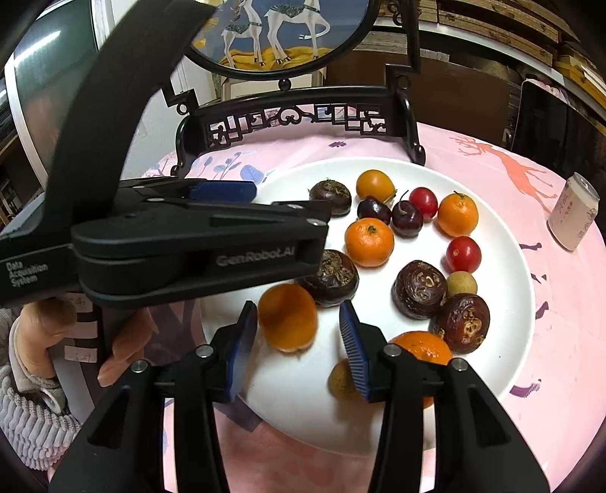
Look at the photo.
The camera's distance to the black carved wooden stand @ x=299, y=118 comes out to 324 mm.
Between point x=271, y=105 and the dark chestnut @ x=333, y=279, the lens is nearest to the dark chestnut @ x=333, y=279.
In the real scene, the dark chestnut @ x=333, y=279 and the black carved wooden stand @ x=299, y=118 are separated by 287 mm, point to point.
